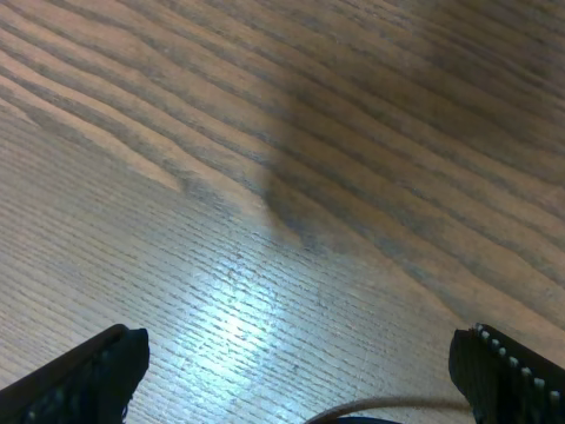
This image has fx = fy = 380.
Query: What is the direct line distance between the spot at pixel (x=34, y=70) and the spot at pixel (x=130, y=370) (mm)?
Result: About 153 mm
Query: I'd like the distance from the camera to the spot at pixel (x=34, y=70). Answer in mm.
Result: About 180 mm
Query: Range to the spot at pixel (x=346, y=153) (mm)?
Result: About 164 mm
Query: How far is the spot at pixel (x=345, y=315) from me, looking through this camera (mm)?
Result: About 171 mm
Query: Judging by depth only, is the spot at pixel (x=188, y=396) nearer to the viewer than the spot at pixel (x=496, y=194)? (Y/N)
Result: N
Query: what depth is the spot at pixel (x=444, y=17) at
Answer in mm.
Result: About 154 mm
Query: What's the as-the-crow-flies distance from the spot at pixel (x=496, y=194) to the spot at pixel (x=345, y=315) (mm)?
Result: About 84 mm
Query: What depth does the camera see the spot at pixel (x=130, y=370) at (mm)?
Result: About 97 mm
